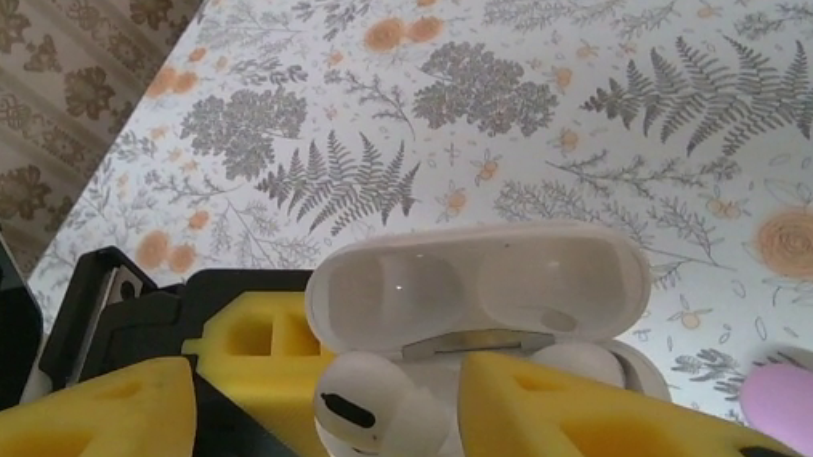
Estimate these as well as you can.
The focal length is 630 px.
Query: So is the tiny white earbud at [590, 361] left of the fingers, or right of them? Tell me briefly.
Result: Confirmed: right.
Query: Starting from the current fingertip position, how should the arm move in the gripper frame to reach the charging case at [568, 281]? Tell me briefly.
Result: You'd move 41 mm right, 6 mm up and 16 mm forward.
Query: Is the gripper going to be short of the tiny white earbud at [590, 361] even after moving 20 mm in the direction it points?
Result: No
